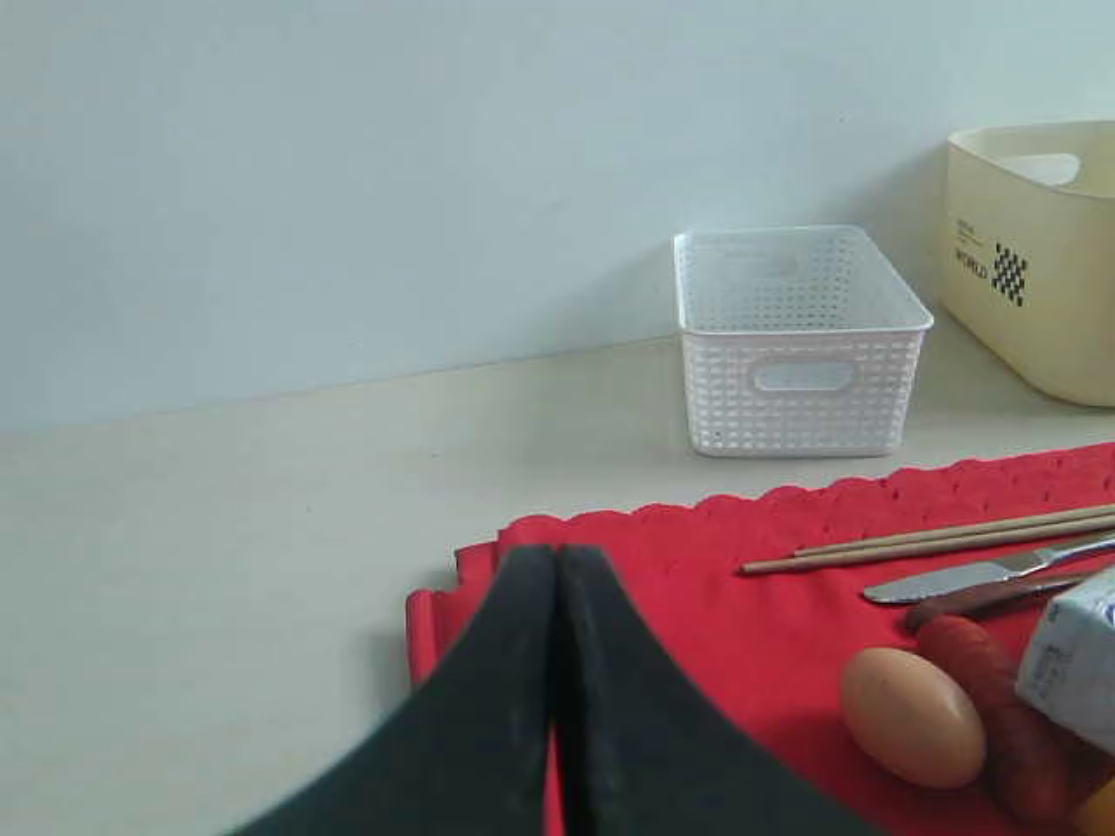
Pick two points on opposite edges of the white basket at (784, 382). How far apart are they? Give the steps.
Physical size ≈ 13.6 cm
Edges: (684, 348), (922, 337)
Size in pixels = √((922 − 684)² + (348 − 337)²) = 238 px
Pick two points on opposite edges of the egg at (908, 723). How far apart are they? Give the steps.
Physical size ≈ 4.2 cm
Edges: (874, 758), (952, 679)
Size in pixels = √((952 − 874)² + (758 − 679)²) = 111 px
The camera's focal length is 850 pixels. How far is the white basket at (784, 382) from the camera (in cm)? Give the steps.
Distance = focal length × physical size ÷ size in pixels = 850 × 13.6 ÷ 238 = 48.6 cm
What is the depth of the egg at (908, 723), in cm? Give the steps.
Distance = focal length × physical size ÷ size in pixels = 850 × 4.2 ÷ 111 = 32.2 cm
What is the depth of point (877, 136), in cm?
74.0
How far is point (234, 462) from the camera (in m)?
0.608
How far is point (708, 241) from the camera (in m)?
0.724
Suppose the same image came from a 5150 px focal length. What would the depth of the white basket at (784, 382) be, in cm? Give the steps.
Distance = focal length × physical size ÷ size in pixels = 5150 × 13.6 ÷ 238 = 294.3 cm
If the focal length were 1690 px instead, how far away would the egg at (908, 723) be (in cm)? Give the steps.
Distance = focal length × physical size ÷ size in pixels = 1690 × 4.2 ÷ 111 = 63.9 cm
